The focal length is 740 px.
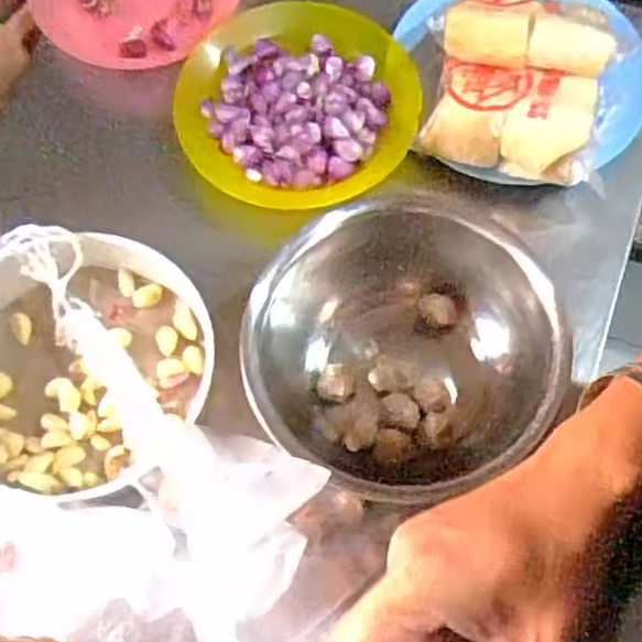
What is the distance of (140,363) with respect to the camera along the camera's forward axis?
2.066 ft

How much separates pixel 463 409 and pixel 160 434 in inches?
9.26

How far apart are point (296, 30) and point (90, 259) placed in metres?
0.292

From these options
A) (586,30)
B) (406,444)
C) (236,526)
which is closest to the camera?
(236,526)

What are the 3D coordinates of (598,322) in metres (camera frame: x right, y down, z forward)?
(0.249, 0.001, 0.652)

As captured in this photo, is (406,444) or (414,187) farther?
(414,187)

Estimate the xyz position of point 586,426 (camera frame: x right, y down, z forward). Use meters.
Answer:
(0.123, 0.049, 0.332)

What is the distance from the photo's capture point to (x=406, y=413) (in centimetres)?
58.9

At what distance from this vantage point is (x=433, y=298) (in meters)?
0.623

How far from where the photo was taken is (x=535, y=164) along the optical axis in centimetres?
64.1

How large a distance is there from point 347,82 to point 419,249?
195 millimetres

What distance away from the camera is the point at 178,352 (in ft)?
2.071

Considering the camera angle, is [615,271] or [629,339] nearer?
[615,271]

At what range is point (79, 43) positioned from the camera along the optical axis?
0.755 metres

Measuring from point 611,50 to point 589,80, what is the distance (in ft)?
0.095

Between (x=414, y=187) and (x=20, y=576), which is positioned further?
(x=414, y=187)

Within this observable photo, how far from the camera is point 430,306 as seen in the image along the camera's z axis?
2.051 feet

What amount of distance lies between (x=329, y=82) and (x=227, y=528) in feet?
1.373

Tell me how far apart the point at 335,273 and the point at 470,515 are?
33.6cm

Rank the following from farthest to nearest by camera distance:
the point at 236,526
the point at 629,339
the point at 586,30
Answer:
the point at 629,339 → the point at 586,30 → the point at 236,526

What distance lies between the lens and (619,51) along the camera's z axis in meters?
0.639

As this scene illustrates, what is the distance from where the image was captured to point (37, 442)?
0.594 metres

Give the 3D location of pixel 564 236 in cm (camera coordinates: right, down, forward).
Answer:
(22.2, -7.6, 67.2)
